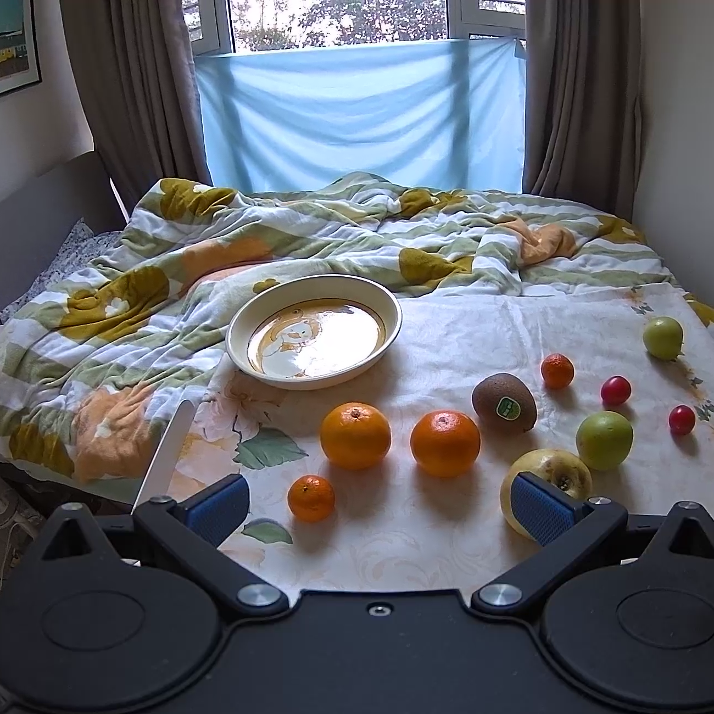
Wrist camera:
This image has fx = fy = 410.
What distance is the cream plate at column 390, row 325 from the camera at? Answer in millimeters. 452mm
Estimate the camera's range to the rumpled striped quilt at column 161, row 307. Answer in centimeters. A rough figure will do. 92cm
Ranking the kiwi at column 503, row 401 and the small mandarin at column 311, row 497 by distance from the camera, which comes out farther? The kiwi
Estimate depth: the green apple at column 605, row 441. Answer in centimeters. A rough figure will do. 30cm
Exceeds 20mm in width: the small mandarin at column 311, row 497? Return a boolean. True
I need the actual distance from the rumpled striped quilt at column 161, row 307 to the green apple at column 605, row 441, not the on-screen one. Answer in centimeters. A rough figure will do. 100cm
